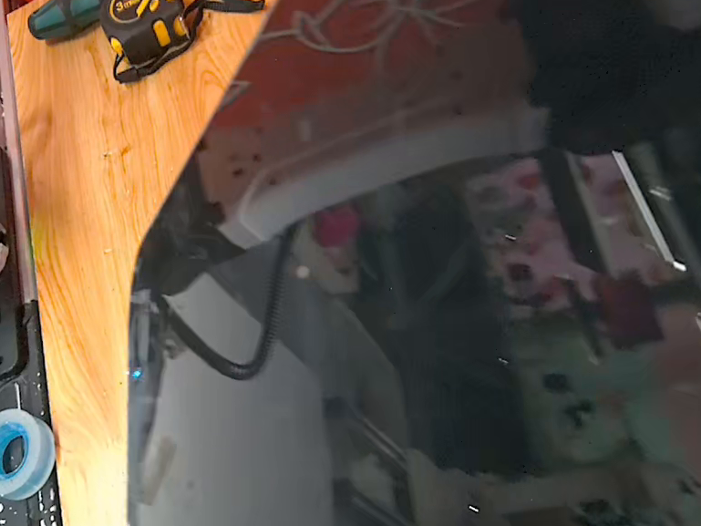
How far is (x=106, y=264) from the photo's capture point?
0.41 m

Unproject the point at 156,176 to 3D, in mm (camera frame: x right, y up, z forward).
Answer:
(-145, 60, 436)

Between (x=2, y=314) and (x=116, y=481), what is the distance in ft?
0.49

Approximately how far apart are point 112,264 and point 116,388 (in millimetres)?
87

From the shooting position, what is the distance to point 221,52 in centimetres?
48.1

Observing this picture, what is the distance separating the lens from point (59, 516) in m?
0.33

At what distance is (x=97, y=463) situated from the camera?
34.4 centimetres

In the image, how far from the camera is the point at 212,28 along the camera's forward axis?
493mm

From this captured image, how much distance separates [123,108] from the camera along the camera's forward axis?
1.540 feet

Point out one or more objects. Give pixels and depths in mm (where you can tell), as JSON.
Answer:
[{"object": "tape measure", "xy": [140, 20], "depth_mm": 462}, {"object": "glossy screen", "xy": [560, 439]}, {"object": "screwdriver", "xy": [86, 2], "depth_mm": 493}]

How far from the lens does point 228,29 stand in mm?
491

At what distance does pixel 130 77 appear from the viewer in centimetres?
47.3

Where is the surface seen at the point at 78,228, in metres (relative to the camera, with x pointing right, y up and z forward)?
(-0.202, 0.025, 0.423)

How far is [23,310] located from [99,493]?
145mm
